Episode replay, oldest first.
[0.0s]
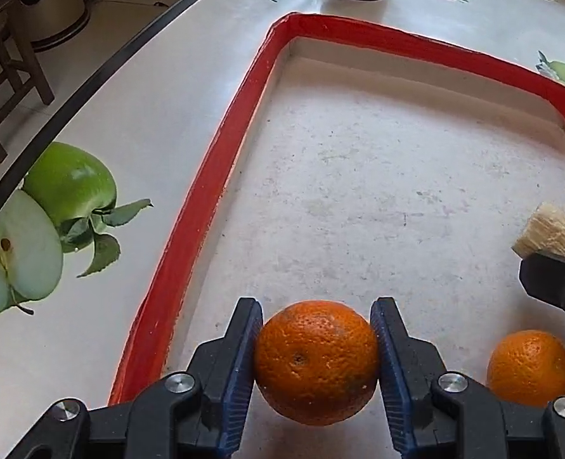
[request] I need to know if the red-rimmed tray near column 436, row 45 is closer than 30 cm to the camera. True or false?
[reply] true
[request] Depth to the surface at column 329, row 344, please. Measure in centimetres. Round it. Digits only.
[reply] 10
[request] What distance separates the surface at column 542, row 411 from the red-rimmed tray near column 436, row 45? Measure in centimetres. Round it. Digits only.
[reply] 20
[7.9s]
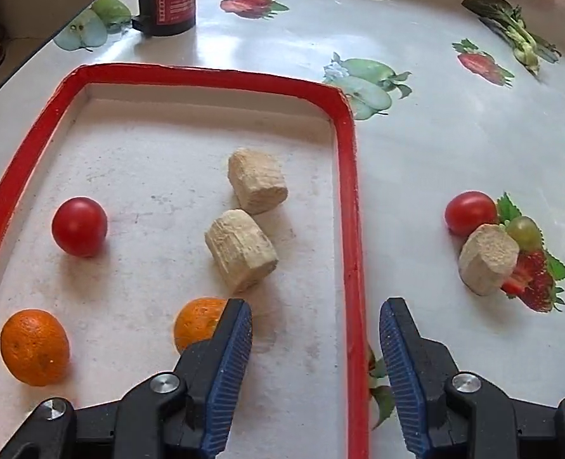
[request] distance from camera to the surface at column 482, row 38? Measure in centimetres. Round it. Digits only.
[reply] 41
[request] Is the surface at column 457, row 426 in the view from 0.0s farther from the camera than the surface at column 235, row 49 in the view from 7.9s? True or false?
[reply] false
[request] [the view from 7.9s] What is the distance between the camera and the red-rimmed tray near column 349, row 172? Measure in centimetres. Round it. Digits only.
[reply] 23
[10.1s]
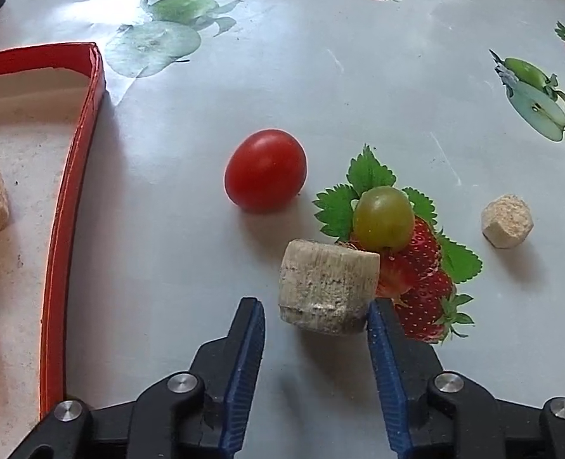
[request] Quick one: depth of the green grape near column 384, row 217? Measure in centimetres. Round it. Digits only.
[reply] 15
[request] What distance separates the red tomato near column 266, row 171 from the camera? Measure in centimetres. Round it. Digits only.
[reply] 15
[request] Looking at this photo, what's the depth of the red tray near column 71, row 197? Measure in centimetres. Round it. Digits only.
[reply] 14
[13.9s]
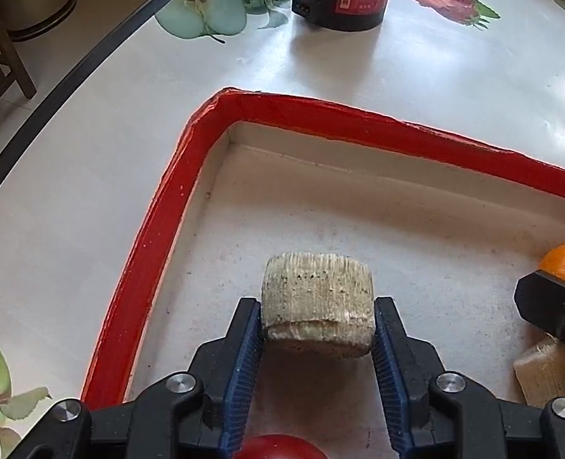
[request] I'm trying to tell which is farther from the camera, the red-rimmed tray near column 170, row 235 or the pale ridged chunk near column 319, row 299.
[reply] red-rimmed tray
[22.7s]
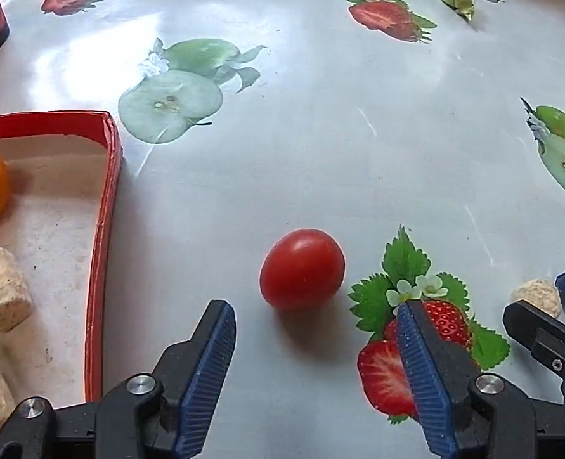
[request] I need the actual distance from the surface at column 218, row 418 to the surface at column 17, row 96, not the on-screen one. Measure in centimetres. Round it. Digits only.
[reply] 23
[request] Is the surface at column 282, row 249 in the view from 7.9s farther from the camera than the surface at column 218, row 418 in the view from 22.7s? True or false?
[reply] true
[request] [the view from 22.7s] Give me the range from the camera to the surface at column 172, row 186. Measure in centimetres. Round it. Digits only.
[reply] 18
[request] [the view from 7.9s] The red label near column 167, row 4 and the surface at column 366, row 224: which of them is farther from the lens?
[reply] red label near column 167, row 4
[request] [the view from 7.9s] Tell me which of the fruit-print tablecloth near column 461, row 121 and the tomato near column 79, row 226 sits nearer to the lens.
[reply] tomato
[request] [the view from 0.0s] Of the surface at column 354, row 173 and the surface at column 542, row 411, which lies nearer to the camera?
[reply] surface at column 542, row 411
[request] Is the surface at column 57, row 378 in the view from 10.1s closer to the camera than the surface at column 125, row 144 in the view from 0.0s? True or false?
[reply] true
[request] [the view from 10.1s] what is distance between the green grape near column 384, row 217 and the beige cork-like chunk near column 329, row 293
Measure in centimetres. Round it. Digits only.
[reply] 4
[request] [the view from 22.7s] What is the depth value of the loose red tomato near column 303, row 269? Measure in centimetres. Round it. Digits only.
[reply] 14
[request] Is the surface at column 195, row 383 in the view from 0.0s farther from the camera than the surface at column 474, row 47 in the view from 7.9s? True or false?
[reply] false
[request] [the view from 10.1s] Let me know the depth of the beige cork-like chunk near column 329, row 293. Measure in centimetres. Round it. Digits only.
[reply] 12
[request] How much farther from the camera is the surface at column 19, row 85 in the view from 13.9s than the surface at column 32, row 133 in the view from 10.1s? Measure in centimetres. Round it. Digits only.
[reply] 96
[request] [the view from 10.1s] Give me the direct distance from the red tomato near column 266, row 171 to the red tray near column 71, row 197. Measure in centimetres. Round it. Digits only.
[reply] 8
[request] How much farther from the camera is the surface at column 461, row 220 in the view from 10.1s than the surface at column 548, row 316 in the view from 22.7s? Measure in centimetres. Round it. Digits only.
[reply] 4
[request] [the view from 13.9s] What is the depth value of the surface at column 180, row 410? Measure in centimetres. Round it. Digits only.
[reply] 7
